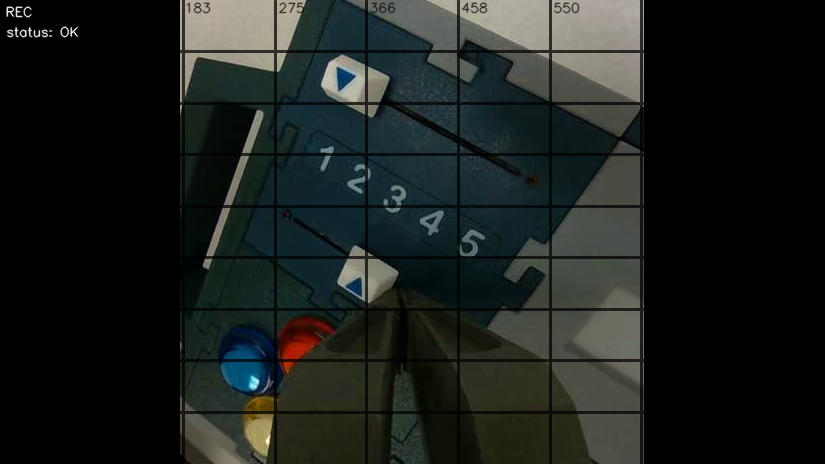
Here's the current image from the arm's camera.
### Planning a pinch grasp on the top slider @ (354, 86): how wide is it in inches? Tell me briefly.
0.7 inches

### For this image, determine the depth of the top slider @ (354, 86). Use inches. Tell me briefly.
It's 4.9 inches away.

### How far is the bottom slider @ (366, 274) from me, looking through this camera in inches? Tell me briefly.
The bottom slider @ (366, 274) sits about 5.7 inches away.

